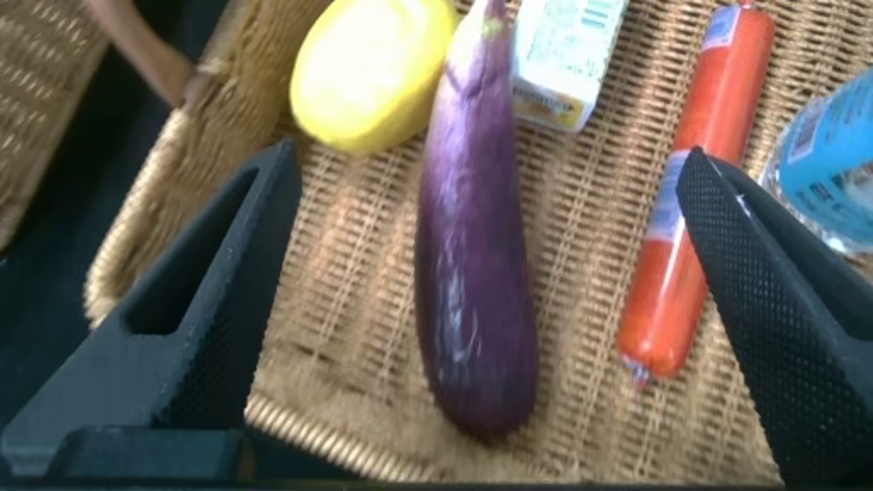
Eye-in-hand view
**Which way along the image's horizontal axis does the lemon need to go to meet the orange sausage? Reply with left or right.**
right

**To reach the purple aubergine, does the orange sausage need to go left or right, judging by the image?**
left

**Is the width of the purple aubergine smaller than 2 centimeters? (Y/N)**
N

